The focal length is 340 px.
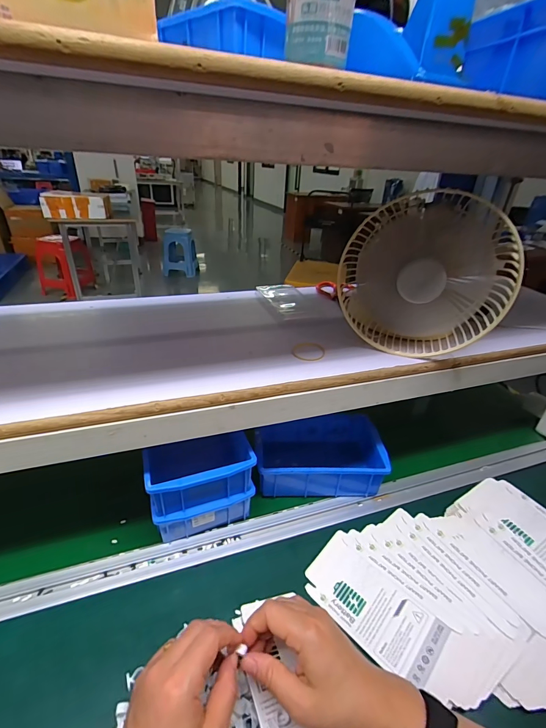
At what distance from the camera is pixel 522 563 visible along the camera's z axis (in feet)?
1.341

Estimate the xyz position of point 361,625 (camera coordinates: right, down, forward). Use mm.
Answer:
(98, 289, 380)

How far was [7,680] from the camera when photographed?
1.060ft

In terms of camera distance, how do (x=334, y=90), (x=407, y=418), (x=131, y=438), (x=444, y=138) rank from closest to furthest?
(x=334, y=90), (x=444, y=138), (x=131, y=438), (x=407, y=418)

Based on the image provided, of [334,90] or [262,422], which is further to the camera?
[262,422]

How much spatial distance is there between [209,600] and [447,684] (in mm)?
255

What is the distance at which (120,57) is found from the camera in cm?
18.0

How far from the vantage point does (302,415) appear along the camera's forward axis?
41.3cm

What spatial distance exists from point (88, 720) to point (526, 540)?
0.504 meters

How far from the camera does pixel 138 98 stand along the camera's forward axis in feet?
0.737

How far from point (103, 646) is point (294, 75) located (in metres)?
0.516

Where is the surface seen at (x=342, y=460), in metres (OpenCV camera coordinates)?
(0.119, 0.165, 0.587)

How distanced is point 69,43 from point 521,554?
609 mm

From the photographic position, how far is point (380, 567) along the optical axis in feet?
1.388

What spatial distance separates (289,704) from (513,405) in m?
0.728

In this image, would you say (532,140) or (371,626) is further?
(371,626)

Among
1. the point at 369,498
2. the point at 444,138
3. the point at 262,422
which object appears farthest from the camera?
the point at 369,498

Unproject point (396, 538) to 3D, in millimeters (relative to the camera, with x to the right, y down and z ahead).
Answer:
(161, 229, 449)

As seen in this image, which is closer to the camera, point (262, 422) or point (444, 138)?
point (444, 138)

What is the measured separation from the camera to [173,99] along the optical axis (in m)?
0.230

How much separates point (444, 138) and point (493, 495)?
0.449 m

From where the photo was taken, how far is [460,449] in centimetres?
88.4

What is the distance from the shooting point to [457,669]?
34.6cm
